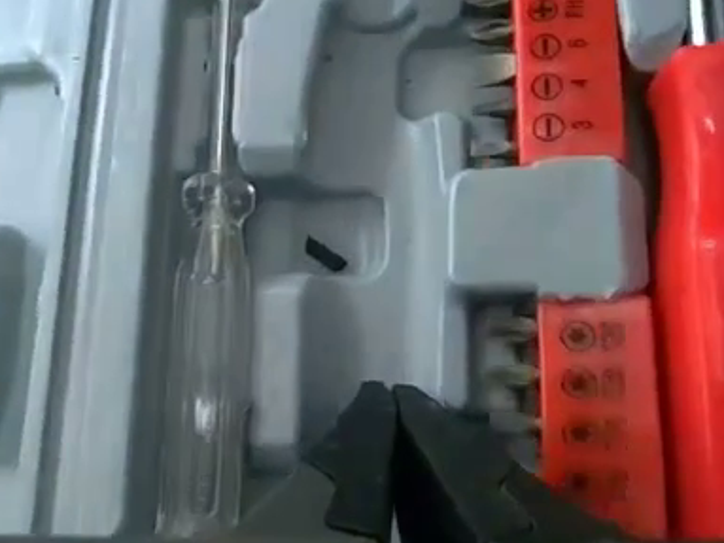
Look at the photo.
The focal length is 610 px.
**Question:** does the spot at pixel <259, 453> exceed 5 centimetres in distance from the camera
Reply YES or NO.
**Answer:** YES

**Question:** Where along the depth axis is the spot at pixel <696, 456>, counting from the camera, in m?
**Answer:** 0.091 metres

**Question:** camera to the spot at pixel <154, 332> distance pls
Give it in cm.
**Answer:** 11.2 centimetres

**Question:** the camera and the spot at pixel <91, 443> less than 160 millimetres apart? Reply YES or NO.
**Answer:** YES

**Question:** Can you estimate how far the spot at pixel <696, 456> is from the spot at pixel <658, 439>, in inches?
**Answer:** 0.2 inches

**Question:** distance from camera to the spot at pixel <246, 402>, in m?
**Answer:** 0.110 metres

